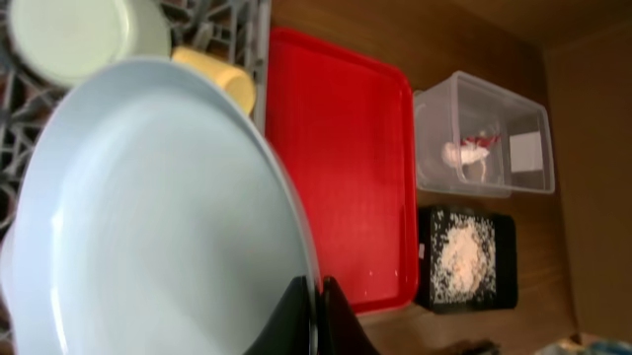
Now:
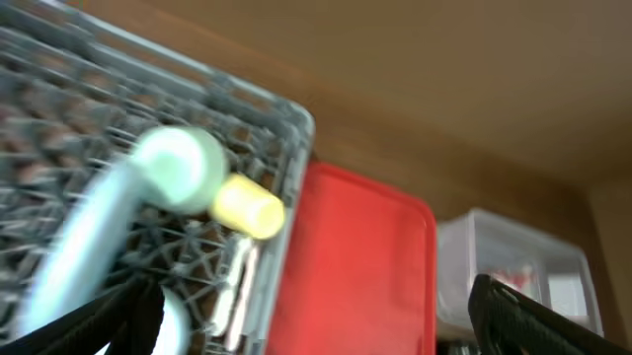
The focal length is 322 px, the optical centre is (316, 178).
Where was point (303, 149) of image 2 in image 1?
[263, 2]
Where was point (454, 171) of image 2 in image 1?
[427, 33]
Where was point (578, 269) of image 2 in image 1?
[539, 128]
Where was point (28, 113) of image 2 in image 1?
out of view
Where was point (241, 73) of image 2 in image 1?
out of view
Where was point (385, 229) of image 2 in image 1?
[361, 104]
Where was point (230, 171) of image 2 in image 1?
[166, 43]
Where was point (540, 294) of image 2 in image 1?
[502, 157]
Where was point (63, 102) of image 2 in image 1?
out of view
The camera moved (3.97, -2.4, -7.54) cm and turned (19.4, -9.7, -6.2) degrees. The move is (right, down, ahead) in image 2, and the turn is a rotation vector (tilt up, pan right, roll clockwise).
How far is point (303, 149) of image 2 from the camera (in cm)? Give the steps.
Match in image 1: (263, 2)
Lens distortion: small
Without the rotation = (263, 2) rotated by (-19.4, 9.7, 6.2) degrees = (333, 125)
Shift in x = 333 − 303 = 30 px
Pixels from centre = 333 − 316 = 17 px
Depth = (focal length × move right − pixels from centre × move ahead) / shift = (322 × 3.97 − 17 × (-7.54)) / 30 = (1278.34 − (-128.18)) / 30 = 1406.52 / 30 = 46.9 cm
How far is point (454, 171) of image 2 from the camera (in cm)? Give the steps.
Match in image 1: (427, 33)
Lens distortion: small
Without the rotation = (427, 33) rotated by (-19.4, 9.7, 6.2) degrees = (490, 160)
Shift in x = 490 − 454 = 36 px
Pixels from centre = 490 − 316 = 174 px
Depth = (focal length × move right − pixels from centre × move ahead) / shift = (322 × 3.97 − 174 × (-7.54)) / 36 = (1278.34 − (-1311.96)) / 36 = 2590.3 / 36 = 72.0 cm
